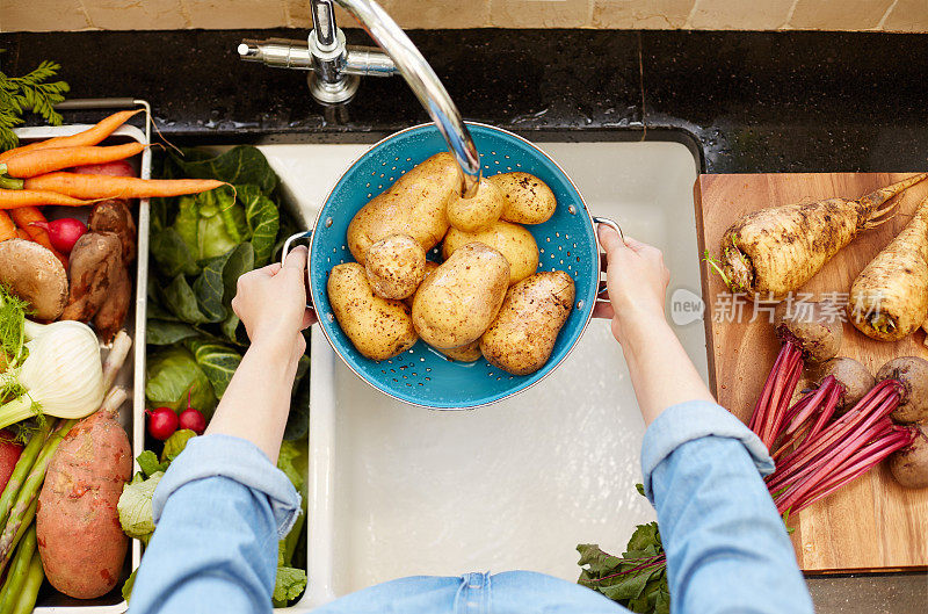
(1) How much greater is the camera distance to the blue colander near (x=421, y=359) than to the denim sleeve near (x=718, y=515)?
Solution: 244 millimeters.
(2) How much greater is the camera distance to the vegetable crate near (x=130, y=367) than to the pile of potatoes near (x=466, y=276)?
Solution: 131 millimeters.
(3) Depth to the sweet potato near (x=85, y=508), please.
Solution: 857 millimeters.
